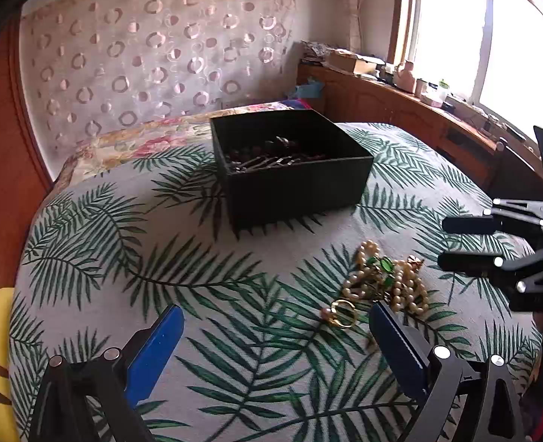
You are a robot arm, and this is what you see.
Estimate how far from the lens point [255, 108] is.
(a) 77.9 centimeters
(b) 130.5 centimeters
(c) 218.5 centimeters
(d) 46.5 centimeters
(b)
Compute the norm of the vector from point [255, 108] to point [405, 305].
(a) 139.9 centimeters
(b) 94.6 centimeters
(a)
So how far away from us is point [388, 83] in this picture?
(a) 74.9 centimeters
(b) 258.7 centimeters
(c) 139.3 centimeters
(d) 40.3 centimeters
(c)
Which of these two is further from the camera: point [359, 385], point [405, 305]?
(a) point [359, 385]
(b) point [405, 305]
(b)
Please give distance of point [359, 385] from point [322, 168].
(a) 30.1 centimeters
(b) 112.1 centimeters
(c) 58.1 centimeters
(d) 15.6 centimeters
(d)
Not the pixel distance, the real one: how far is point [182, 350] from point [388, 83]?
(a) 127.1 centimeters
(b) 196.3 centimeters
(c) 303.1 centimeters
(b)
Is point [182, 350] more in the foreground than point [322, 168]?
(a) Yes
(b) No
(a)
